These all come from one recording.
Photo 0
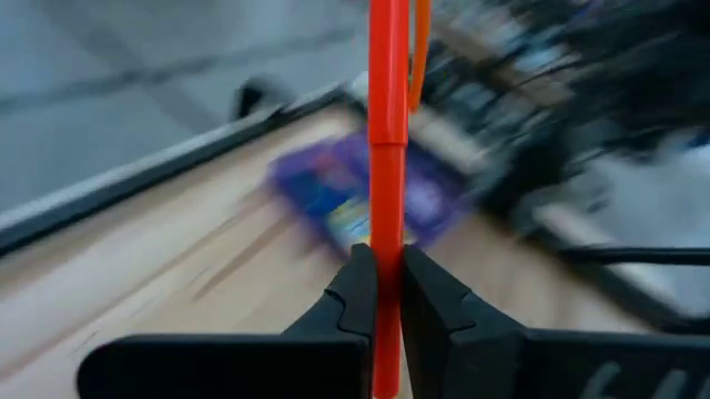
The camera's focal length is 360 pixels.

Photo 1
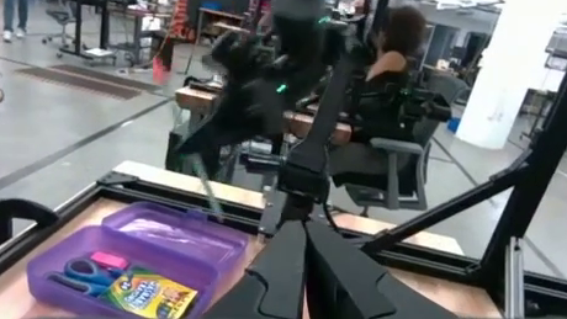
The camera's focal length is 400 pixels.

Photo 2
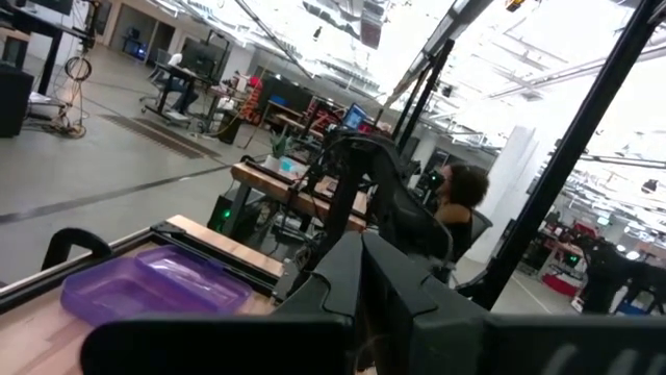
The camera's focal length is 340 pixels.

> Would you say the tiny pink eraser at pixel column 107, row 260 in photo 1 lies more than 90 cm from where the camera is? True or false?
False.
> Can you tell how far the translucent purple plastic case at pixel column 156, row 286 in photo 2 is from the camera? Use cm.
That's 59.4 cm.
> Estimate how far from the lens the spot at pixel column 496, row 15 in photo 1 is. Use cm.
470.1 cm, roughly.
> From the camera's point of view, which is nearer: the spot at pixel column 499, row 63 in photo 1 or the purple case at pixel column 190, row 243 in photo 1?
The purple case at pixel column 190, row 243 in photo 1 is in front.
